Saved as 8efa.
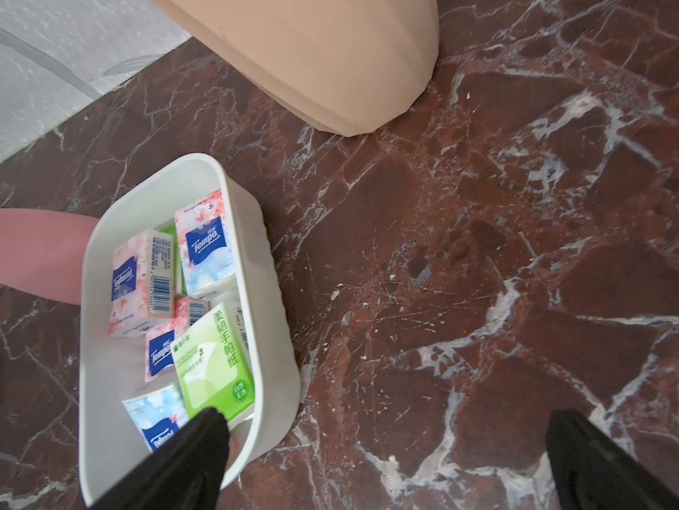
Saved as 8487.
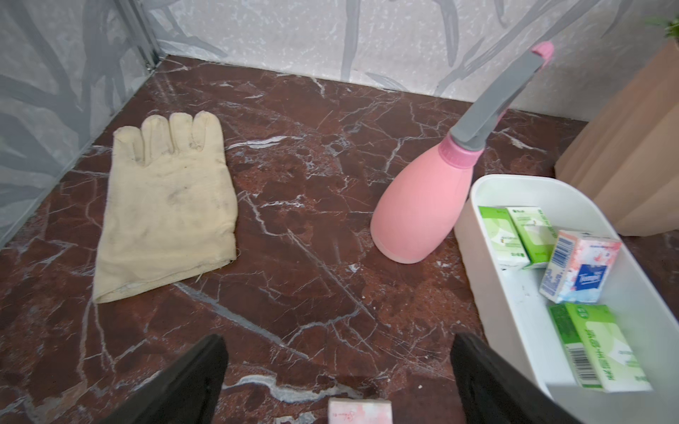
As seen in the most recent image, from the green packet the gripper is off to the left.
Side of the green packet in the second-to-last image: left.
